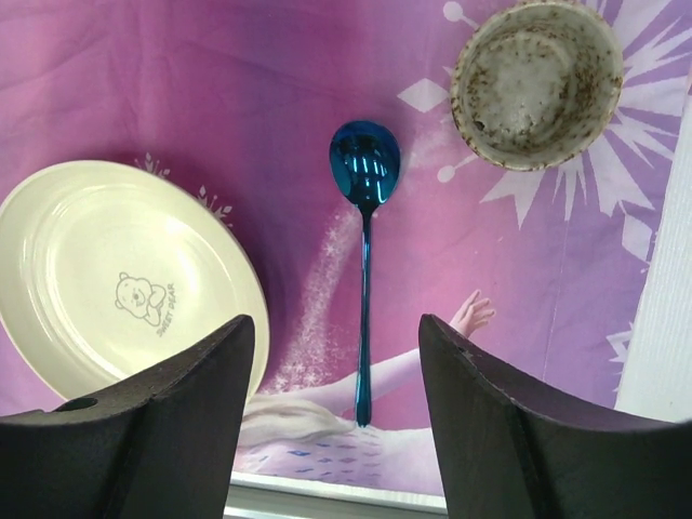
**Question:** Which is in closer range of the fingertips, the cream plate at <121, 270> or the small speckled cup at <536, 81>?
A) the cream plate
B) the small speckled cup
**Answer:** B

